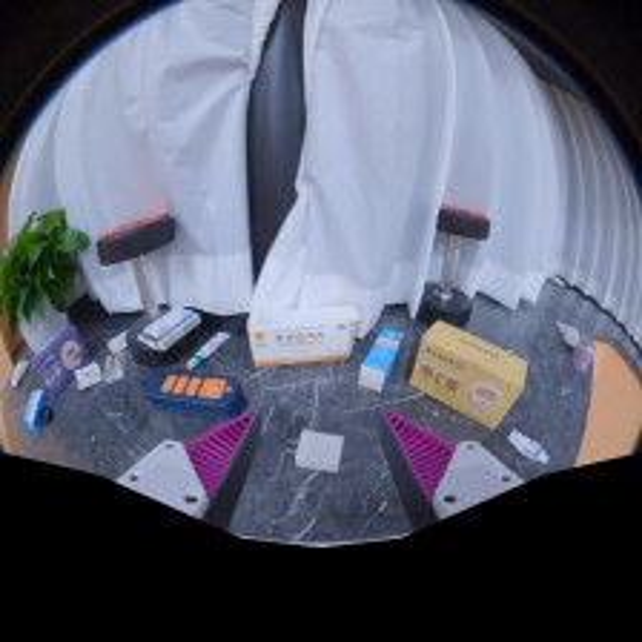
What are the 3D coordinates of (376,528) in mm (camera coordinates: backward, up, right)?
(-194, -227, 60)

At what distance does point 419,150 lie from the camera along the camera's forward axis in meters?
0.31

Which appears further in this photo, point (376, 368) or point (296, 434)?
point (376, 368)

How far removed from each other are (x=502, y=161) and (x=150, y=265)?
0.91 metres

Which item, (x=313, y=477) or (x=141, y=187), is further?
(x=141, y=187)

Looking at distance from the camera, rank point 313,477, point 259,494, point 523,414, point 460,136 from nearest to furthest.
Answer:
point 259,494
point 313,477
point 523,414
point 460,136

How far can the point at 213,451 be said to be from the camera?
0.10 m

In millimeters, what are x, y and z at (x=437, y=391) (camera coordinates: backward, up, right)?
(-348, -110, 179)

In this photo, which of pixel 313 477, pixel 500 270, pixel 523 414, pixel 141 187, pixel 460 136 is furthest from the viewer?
pixel 500 270

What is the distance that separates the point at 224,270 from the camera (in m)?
0.40

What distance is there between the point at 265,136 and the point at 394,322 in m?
0.46

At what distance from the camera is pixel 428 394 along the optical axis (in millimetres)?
363

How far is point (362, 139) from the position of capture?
29.0 centimetres

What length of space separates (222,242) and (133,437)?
35.0 cm

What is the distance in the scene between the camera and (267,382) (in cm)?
39.6

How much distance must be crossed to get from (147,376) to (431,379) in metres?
0.50

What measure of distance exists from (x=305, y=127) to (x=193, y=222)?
0.806 ft

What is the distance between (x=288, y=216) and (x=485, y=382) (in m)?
0.39

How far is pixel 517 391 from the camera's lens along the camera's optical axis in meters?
0.25

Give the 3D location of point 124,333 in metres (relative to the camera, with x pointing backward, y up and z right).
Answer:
(-0.488, -0.035, -0.499)

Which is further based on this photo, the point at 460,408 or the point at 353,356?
the point at 353,356

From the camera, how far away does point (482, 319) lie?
0.57 meters

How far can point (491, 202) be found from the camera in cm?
45.3
